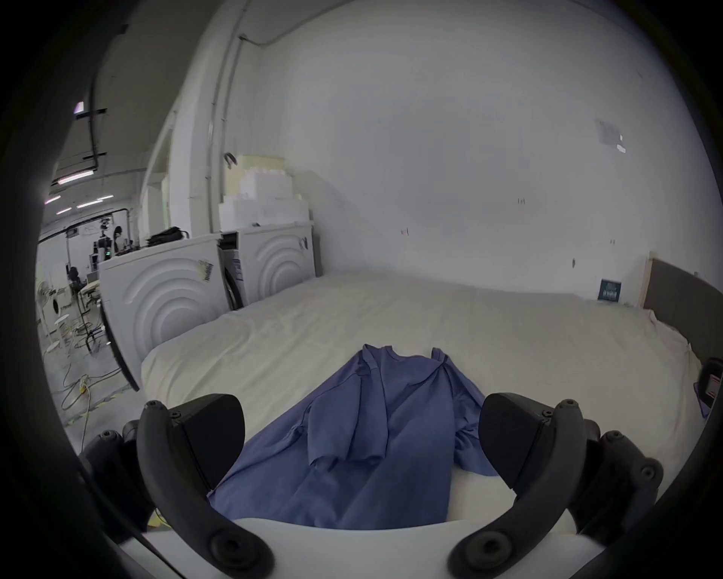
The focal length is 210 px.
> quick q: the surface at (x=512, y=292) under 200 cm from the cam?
yes
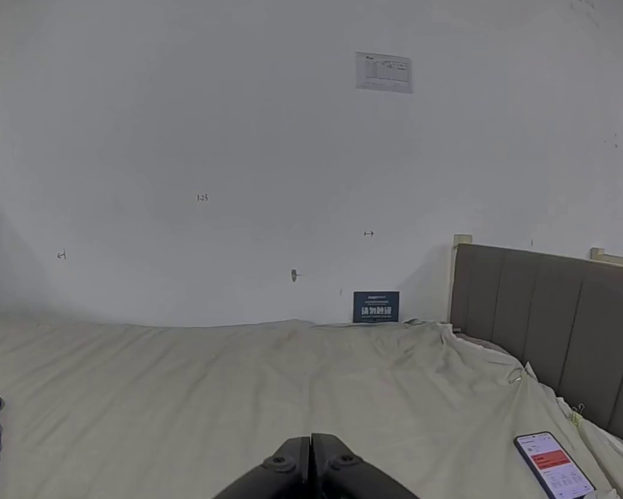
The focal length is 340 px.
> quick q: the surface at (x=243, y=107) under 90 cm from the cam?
no
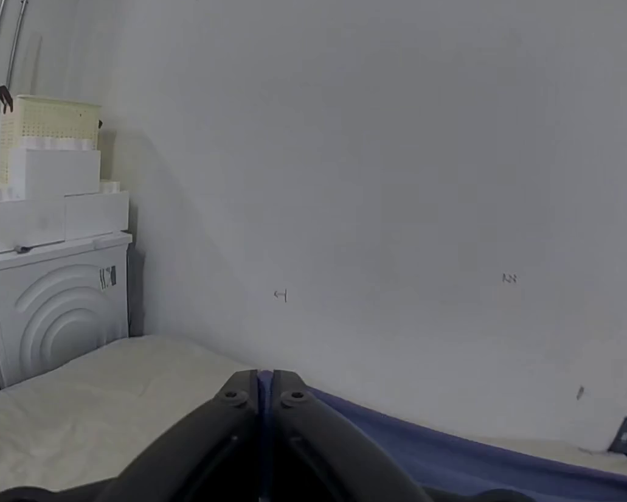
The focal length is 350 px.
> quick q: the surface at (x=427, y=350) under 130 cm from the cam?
yes
